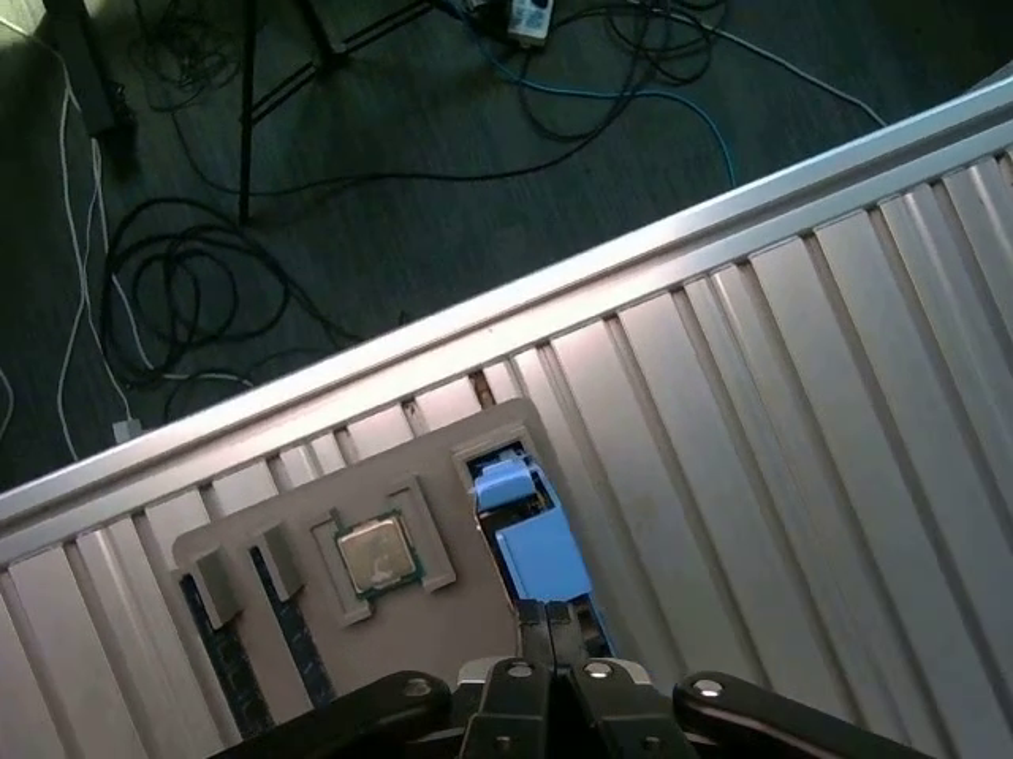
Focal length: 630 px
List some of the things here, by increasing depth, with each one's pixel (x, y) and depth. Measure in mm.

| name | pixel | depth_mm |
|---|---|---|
| blue plastic part | [540, 552] | 183 |
| square CPU chip | [377, 555] | 320 |
| black metal stand | [102, 108] | 1151 |
| black cable | [208, 375] | 1188 |
| black cable | [184, 288] | 1192 |
| black cable | [184, 51] | 1202 |
| black cable | [697, 51] | 1205 |

